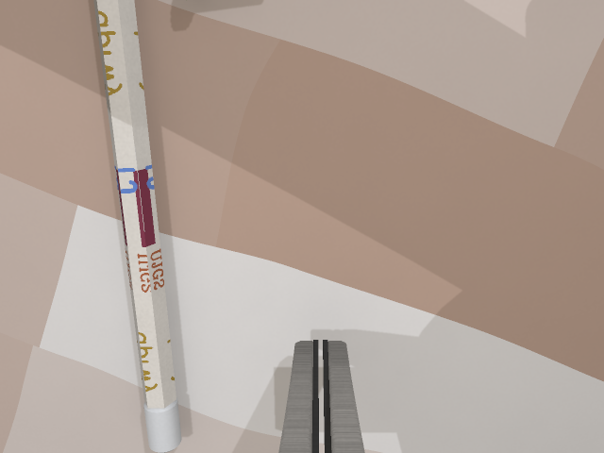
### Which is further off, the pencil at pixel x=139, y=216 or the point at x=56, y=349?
The point at x=56, y=349

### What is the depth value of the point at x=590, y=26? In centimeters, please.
11.7 centimeters

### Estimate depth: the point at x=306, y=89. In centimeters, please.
12.4 centimeters

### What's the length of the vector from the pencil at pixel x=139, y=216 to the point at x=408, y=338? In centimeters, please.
7.5 centimeters

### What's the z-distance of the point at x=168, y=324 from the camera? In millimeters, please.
138 millimeters

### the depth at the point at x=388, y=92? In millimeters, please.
123 millimeters

